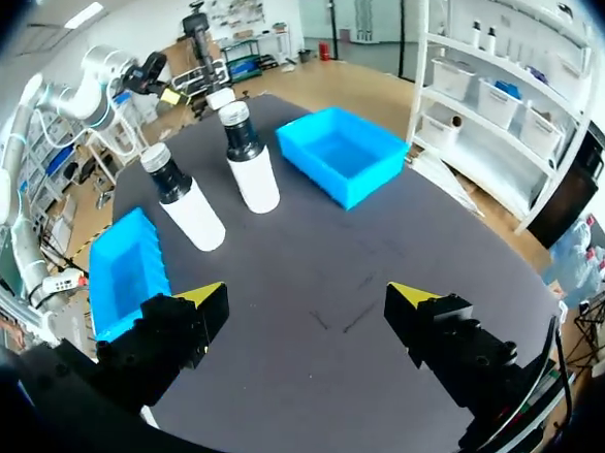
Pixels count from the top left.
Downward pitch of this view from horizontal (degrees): 56°
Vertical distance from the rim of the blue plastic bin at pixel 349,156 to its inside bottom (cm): 7.0 cm
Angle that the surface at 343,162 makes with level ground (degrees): 1°
